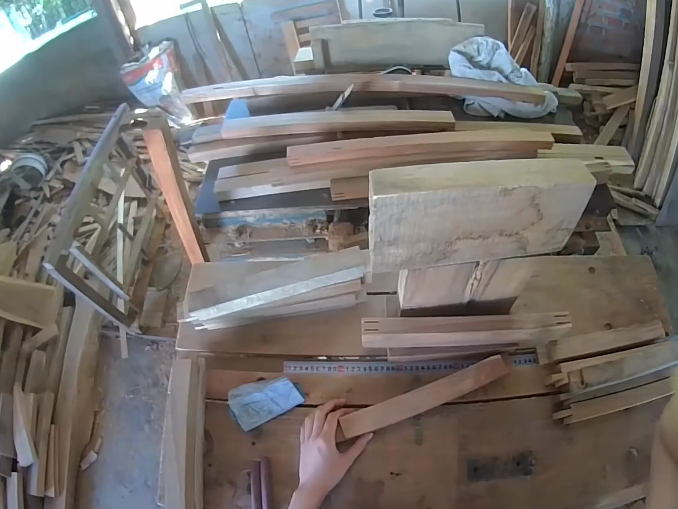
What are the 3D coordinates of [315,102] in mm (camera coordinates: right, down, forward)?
(-67, -445, 1055)

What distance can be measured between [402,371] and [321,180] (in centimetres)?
49.3

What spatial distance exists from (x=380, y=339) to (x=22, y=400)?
189.0 cm

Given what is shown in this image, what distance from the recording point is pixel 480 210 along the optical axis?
0.384 m

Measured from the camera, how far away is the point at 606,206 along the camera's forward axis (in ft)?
2.812

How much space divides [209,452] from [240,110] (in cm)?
98.3

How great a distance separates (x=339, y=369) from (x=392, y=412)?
128 mm

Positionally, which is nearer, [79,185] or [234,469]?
[234,469]

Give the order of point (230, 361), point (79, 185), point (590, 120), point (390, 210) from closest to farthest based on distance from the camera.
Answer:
point (390, 210)
point (230, 361)
point (79, 185)
point (590, 120)

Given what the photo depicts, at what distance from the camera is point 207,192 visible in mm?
974

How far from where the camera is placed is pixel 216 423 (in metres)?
0.585

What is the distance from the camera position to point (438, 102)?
108.6 cm

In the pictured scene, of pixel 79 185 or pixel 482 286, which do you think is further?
pixel 79 185

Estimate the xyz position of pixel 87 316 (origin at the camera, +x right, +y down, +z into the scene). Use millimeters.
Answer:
(-1355, 324, 1711)

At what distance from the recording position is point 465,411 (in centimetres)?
55.6

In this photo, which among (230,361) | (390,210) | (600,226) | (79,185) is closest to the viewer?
(390,210)

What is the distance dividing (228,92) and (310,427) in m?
1.025

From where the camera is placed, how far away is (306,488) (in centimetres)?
47.3

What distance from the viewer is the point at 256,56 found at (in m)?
2.227

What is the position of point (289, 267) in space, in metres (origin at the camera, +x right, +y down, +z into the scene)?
(-0.077, 0.020, 0.597)

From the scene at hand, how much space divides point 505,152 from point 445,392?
604 mm

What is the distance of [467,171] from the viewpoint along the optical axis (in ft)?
1.215

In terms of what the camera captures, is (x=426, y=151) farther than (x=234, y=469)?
Yes
